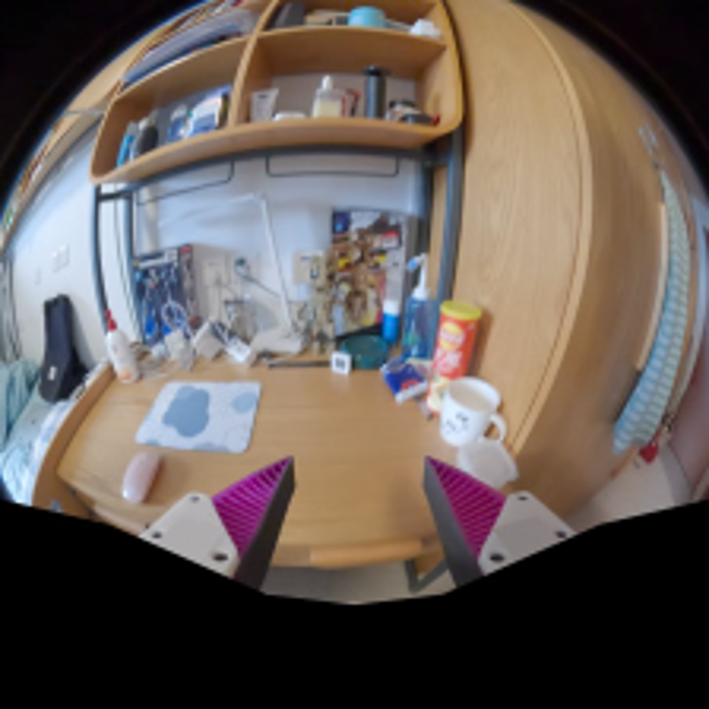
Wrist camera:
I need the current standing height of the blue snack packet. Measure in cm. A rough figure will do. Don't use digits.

Two centimetres

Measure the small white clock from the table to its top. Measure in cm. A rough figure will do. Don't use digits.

Three centimetres

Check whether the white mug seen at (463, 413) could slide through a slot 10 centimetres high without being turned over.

Yes

